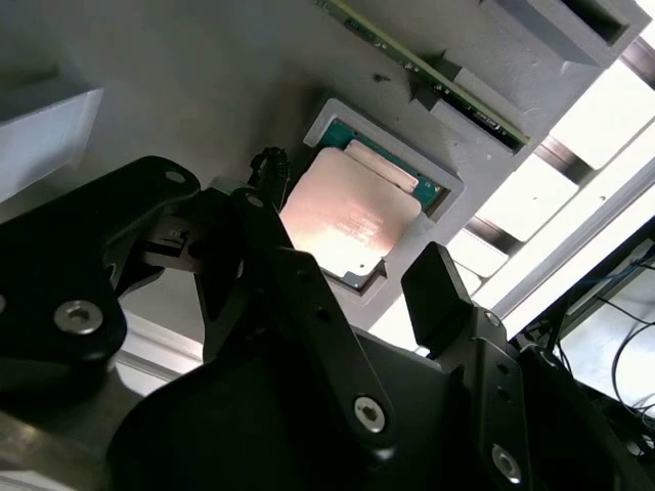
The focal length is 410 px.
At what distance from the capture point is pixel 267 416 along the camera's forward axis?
0.065 meters

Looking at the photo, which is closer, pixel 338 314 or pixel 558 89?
pixel 338 314

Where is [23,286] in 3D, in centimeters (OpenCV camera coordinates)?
(-4.7, 0.7, 6.3)

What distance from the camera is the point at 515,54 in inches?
5.17

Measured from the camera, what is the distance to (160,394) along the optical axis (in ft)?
0.207

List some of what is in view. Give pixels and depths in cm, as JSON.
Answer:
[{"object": "cpu", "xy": [348, 219], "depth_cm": 14.6}]

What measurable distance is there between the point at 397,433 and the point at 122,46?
141 mm

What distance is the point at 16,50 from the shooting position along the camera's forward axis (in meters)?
0.133

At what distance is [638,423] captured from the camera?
1435 mm

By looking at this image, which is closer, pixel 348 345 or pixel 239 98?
pixel 348 345

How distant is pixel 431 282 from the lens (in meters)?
0.141

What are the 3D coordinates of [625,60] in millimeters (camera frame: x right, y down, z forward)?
(104, -63, 139)

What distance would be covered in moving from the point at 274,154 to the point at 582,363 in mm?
1394

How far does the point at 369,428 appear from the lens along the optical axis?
2.50 inches

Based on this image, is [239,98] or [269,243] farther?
[239,98]

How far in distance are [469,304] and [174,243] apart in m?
0.087

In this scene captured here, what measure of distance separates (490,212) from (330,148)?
0.078m

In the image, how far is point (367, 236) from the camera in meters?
0.150
